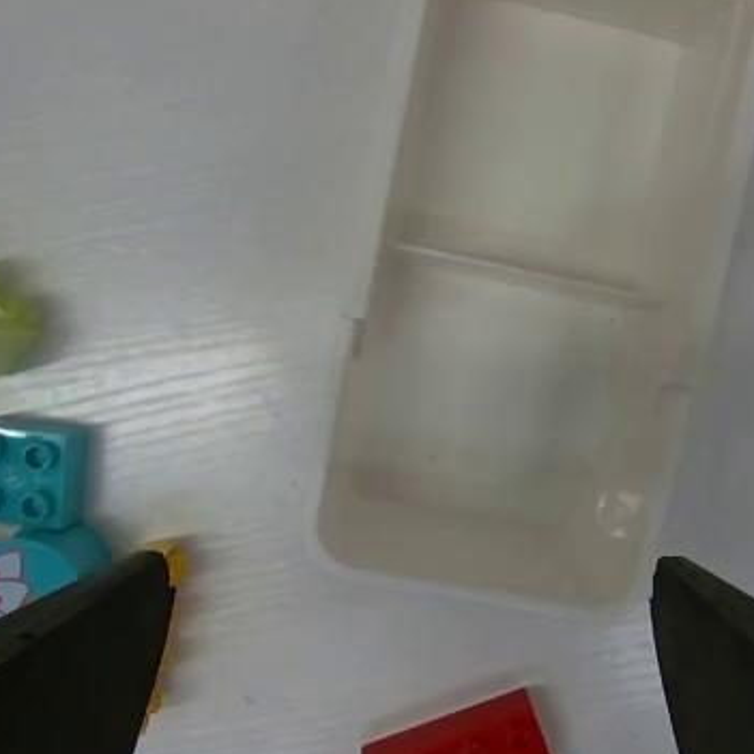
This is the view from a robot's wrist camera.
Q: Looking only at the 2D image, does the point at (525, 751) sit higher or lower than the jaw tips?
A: lower
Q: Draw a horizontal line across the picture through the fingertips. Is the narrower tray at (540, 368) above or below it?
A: above
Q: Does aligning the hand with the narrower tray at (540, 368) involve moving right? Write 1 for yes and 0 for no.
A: 1
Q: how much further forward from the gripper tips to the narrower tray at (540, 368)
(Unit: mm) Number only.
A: 129
